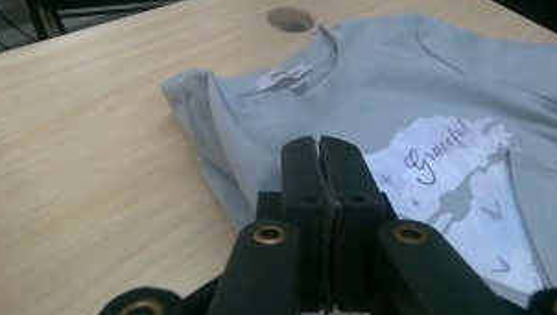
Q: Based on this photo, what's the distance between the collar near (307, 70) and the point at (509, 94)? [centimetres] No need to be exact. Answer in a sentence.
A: Measured point to point, the collar near (307, 70) and the point at (509, 94) are 17 cm apart.
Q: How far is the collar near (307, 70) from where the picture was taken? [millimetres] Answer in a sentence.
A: The collar near (307, 70) appears at a camera distance of 340 mm.
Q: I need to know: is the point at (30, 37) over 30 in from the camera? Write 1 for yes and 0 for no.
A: 1
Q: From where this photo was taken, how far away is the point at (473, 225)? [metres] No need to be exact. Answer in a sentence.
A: Looking through the camera, the point at (473, 225) is about 0.26 m away.
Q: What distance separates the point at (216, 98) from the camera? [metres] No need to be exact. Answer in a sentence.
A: In this image, the depth of the point at (216, 98) is roughly 0.27 m.
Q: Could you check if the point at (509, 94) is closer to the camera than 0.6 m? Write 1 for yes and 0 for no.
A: 1
